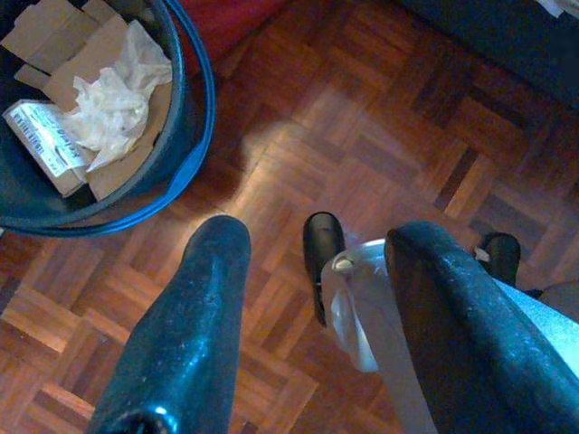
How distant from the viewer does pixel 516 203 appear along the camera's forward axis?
0.637 m

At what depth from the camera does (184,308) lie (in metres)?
0.061

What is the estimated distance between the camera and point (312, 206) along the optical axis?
638 millimetres

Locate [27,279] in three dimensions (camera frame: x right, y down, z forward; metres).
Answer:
(-0.462, 0.113, 0.641)

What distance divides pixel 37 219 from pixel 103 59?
0.776 feet

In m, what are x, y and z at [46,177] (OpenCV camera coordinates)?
(-0.338, -0.054, 0.505)

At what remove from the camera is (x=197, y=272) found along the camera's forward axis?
69 millimetres

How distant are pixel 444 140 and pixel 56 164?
0.610 metres

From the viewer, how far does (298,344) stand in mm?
636

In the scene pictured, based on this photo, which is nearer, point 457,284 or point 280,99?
point 457,284

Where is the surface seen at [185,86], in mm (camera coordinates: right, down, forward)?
(-104, -131, 363)

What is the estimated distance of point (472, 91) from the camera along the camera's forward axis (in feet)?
2.092

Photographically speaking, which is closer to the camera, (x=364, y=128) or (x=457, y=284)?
(x=457, y=284)

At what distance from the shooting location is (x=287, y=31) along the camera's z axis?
0.639 meters

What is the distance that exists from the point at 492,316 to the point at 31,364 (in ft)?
2.610

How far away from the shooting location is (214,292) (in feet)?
0.215

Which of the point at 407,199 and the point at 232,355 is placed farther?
the point at 407,199

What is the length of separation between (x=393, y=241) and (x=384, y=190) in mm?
560

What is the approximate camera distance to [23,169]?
18.98 inches

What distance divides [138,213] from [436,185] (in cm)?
48.9

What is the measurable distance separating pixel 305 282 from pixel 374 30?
46.4 centimetres
